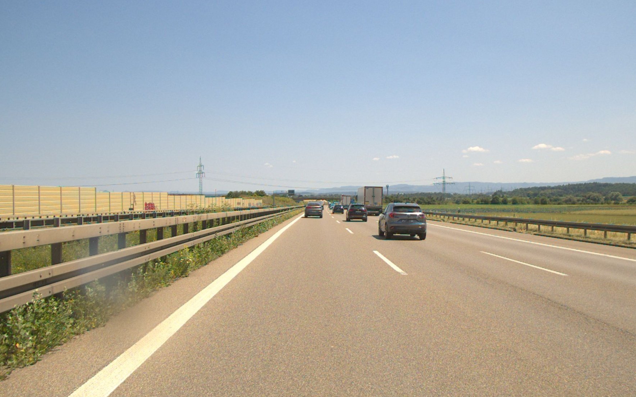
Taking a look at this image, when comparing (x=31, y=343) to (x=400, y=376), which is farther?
(x=31, y=343)

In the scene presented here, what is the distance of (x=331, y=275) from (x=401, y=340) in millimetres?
5855

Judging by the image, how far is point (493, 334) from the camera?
6887mm

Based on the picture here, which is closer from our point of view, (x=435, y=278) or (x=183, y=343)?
(x=183, y=343)

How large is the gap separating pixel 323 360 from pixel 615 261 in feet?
43.5

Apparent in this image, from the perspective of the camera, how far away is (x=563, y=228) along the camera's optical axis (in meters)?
32.0

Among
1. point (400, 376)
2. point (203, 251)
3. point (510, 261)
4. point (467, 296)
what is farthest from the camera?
point (510, 261)

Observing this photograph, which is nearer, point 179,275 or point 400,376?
point 400,376

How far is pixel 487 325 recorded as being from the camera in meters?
7.40

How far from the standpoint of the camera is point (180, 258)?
12137mm

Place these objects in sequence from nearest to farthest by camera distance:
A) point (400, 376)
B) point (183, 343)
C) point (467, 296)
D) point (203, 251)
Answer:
point (400, 376) < point (183, 343) < point (467, 296) < point (203, 251)

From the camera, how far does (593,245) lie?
22.7 m

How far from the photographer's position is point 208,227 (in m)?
19.3

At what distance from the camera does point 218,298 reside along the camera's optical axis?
9206mm

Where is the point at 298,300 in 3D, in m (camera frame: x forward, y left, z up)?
(9.16, 0.31, -1.53)

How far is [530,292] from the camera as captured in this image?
1019cm

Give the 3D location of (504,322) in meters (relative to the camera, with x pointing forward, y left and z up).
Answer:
(7.62, -2.45, -1.56)

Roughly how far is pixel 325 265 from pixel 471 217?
3844cm

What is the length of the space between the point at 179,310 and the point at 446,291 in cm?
472

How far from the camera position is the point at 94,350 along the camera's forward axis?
6.11 metres

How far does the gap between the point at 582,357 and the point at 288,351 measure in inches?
119

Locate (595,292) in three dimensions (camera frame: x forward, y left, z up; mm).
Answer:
(10290, -4950, -1598)

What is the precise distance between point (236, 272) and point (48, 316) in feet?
21.8
